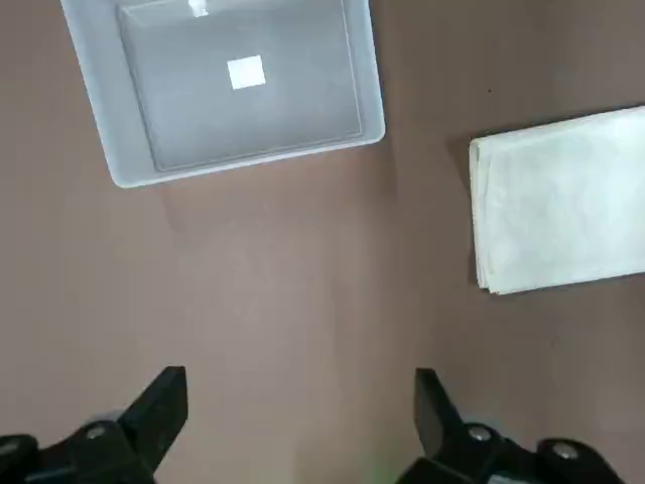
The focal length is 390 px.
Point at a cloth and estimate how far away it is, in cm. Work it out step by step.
Position in the image: (558, 189)
Edge pixels: (550, 125), (574, 282)
Apparent span = √((574 − 550)² + (282 − 125)²) = 159 px
True span ≈ 23.6 cm
Depth = focal length × true span ÷ apparent span = 390 × 23.6 ÷ 159 = 57.9 cm
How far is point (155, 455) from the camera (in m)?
0.117
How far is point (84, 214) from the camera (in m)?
0.560
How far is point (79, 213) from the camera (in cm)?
56.0
